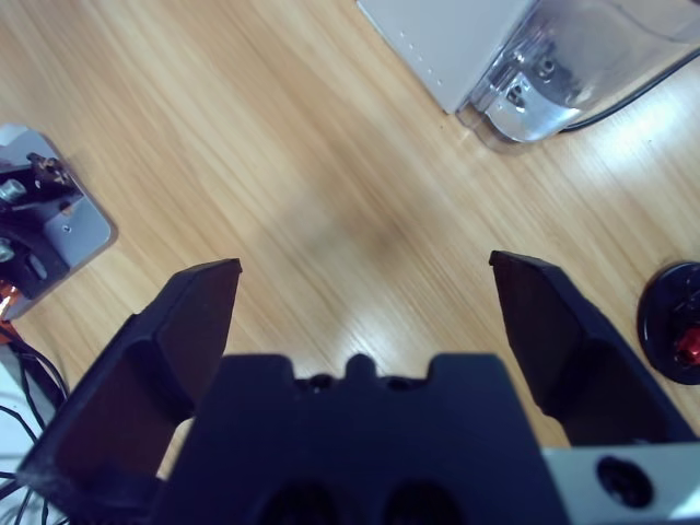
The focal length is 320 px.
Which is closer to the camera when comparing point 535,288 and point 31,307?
point 535,288

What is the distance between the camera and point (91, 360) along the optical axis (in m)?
0.242

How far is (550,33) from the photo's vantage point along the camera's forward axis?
0.170m

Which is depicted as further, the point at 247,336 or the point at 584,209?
the point at 584,209

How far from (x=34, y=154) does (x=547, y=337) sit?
0.313 m

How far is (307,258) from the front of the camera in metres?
0.262

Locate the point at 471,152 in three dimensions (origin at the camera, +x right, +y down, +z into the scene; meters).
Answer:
(0.097, -0.107, 0.278)

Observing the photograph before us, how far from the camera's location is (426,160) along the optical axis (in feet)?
0.900

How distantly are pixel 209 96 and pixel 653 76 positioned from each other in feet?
1.316

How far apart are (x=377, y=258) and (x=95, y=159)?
23.5 centimetres

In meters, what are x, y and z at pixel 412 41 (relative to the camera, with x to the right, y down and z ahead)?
(0.042, -0.182, 0.249)

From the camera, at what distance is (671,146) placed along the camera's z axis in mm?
294

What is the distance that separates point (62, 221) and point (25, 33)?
0.565 feet

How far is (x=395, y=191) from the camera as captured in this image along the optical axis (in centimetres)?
27.1

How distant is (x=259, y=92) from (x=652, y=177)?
0.355m

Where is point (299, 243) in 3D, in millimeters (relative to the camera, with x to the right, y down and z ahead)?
(-48, -28, 262)

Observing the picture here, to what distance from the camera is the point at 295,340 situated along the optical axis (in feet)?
0.850

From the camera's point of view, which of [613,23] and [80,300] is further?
[80,300]

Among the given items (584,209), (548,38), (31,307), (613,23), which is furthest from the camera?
(584,209)

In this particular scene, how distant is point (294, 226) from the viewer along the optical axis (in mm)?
262

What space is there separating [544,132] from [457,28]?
0.323 ft

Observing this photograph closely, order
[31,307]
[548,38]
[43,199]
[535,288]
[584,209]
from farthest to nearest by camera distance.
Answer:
[584,209]
[31,307]
[43,199]
[548,38]
[535,288]

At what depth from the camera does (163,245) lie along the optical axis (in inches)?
9.95
